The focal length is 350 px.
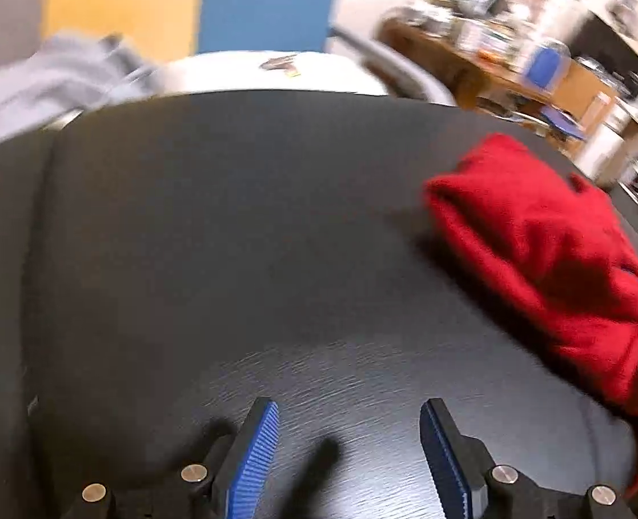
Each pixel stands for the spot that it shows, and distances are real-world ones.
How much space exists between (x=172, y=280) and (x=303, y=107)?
26.2 cm

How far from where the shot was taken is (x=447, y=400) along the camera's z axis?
0.566 ft

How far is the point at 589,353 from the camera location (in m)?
0.183

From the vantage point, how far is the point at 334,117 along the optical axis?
0.365 metres

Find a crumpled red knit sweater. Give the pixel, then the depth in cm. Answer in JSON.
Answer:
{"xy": [545, 251], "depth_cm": 19.8}

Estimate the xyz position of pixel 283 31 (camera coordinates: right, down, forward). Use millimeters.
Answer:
(-104, -600, 775)

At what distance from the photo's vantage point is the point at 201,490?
0.066 meters

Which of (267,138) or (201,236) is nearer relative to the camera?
(201,236)

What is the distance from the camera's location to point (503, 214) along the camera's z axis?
0.687 feet

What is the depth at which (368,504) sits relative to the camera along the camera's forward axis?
128 mm

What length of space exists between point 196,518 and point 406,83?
782 millimetres

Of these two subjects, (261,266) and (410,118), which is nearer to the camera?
(261,266)

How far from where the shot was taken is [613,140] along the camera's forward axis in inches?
62.54

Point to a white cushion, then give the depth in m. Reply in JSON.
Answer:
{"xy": [271, 74], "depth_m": 0.606}

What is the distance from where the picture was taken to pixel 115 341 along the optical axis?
0.155m

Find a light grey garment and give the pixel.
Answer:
(19,96)

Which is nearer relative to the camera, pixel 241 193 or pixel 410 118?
pixel 241 193

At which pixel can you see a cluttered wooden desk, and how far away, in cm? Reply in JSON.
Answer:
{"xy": [516, 62], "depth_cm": 111.7}

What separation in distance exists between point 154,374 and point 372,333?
4.68 inches

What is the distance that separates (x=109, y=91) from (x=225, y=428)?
2.170 feet

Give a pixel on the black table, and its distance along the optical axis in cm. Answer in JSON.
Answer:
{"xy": [219, 234], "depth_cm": 21.7}

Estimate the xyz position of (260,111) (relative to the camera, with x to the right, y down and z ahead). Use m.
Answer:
(-0.062, -0.156, 0.341)
